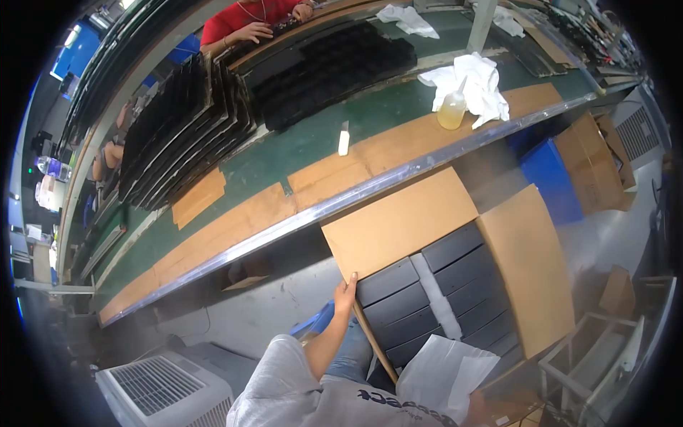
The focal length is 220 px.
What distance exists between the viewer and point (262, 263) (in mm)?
1234

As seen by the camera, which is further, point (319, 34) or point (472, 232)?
point (319, 34)

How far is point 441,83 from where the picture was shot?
468 millimetres

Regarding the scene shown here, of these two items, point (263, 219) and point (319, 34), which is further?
point (319, 34)

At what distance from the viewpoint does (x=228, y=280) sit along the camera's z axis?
4.232 ft

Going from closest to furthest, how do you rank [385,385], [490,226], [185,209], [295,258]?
[490,226], [385,385], [185,209], [295,258]

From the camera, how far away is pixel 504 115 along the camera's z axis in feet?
1.499

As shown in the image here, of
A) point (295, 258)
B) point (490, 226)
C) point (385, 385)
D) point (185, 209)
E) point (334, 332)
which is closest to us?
point (334, 332)

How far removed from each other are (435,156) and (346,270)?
373 mm

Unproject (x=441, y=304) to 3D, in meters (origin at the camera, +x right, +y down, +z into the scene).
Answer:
(0.271, 0.244, 0.515)

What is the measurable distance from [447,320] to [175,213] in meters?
0.956

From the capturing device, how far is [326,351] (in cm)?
37.3

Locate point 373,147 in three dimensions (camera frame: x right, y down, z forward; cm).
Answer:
(7.7, -16.4, 52.6)

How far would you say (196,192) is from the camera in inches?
24.59

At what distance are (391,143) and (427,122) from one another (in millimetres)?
119

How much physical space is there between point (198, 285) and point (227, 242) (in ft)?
3.801

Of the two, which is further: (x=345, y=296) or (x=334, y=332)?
(x=345, y=296)

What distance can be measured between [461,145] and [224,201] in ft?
2.232

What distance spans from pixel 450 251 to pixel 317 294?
933mm

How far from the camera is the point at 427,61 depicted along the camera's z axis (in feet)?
1.756

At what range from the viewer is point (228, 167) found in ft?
2.005

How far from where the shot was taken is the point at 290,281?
130.5 centimetres

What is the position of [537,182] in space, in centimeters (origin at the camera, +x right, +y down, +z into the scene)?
(116.8, -19.7, 91.8)
